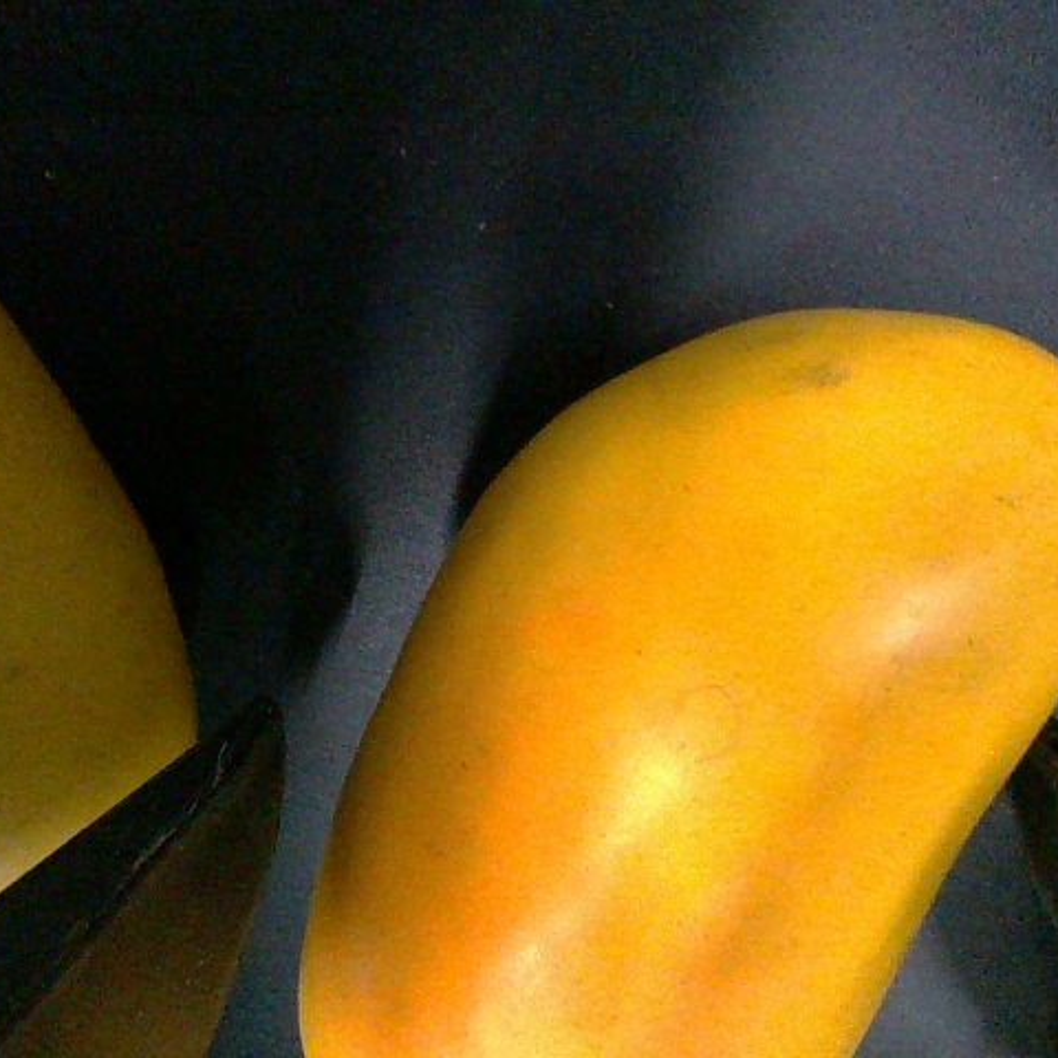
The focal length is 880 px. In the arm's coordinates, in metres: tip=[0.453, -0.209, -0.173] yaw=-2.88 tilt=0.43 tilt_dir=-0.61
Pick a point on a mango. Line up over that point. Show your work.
Mango: pixel (748, 706)
Spot straight below the gripper: (639, 736)
Offset right in the image ≈ 0.014 m
Offset up in the image ≈ 0.016 m
Image right, in the arm's axes = (cos(yaw), sin(yaw)) = (cos(-2.88), sin(-2.88)) = (-0.966, -0.259)
Image up, in the arm's axes = (-sin(yaw), cos(yaw)) = (0.259, -0.966)
Move = offset right * image right + offset up * image up = 0.014 * (-0.966, -0.259) + 0.016 * (0.259, -0.966) = (-0.009, -0.019) m
Target = tip + move = (0.453, -0.209) + (-0.009, -0.019) = (0.444, -0.228) m
Distance to move = sqrt((-0.009)^2 + (-0.019)^2) = 0.021 m
Lined up already (within 0.02 m)? 0.021 >= 0.02, so no
